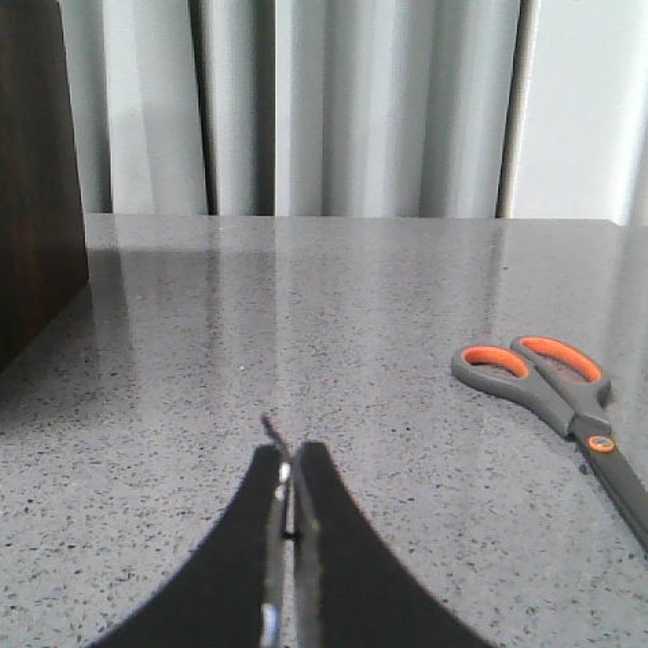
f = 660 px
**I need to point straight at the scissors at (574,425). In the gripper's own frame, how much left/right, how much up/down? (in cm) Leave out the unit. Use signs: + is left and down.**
(-13.4, 9.1)

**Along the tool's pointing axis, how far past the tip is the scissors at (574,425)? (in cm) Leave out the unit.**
17.5

